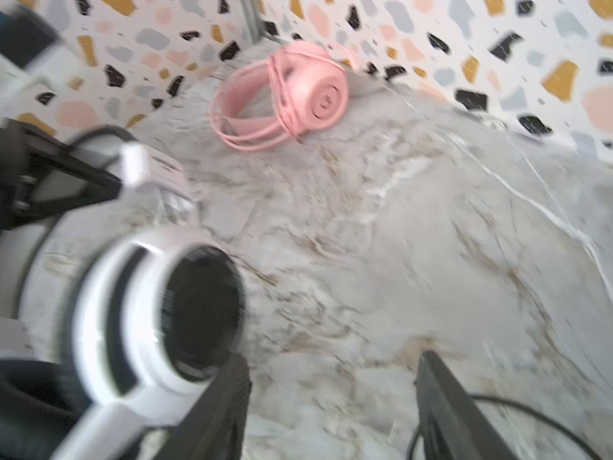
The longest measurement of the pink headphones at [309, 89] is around 24 cm.
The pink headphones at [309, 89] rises 10 cm from the table.
